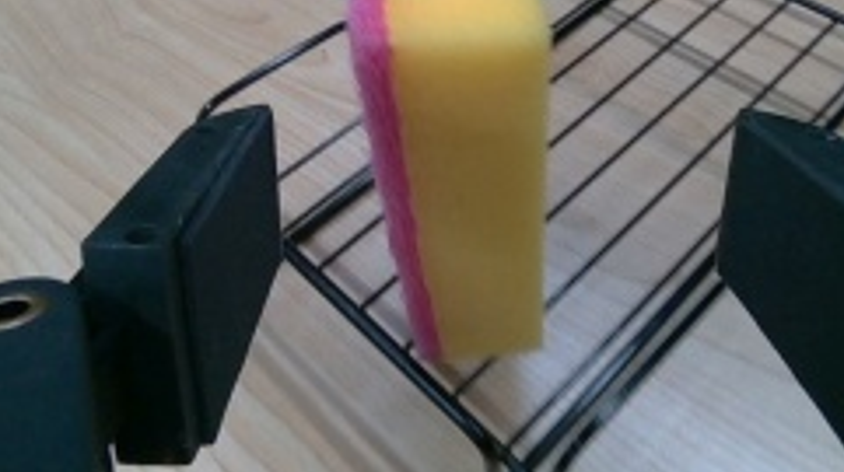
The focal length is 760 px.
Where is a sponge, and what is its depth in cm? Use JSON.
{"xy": [450, 26], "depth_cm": 11.0}
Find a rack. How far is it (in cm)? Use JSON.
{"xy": [691, 40], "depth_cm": 31.1}
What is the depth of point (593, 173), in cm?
26.8
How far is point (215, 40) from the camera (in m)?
0.34
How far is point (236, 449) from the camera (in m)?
0.22
